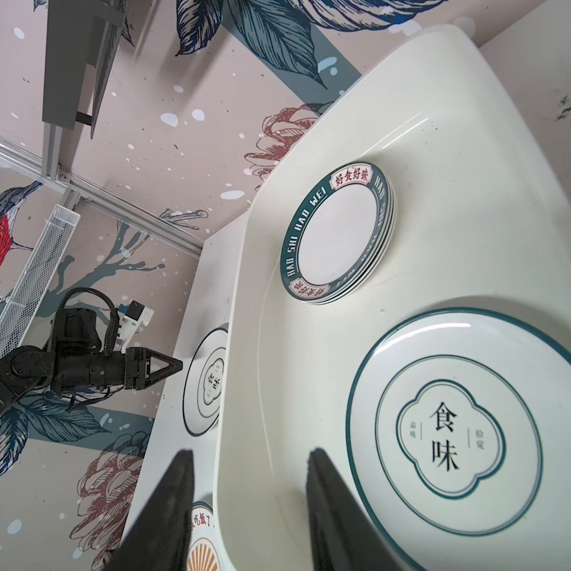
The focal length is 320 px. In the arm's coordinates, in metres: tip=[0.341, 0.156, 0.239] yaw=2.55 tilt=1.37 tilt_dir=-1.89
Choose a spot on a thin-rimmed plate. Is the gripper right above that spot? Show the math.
Thin-rimmed plate: at (487, 450)
Spot straight below the gripper: (535, 531)
Gap right in the image ~ -0.007 m
Gap up in the image ~ 0.044 m
Image right, in the arm's axes = (cos(yaw), sin(yaw)) = (cos(2.55), sin(2.55)) = (-0.830, 0.558)
Image up, in the arm's axes = (-sin(yaw), cos(yaw)) = (-0.558, -0.830)
Move = gap right * image right + gap up * image up = -0.007 * (-0.830, 0.558) + 0.044 * (-0.558, -0.830) = (-0.019, -0.040) m
New position = tip + move = (0.341, 0.156) + (-0.019, -0.040) = (0.322, 0.116) m
Length of the move = sqrt((-0.019)**2 + (-0.040)**2) = 0.044 m
Lined up (within 0.02 m)? 0.044 >= 0.02, so no
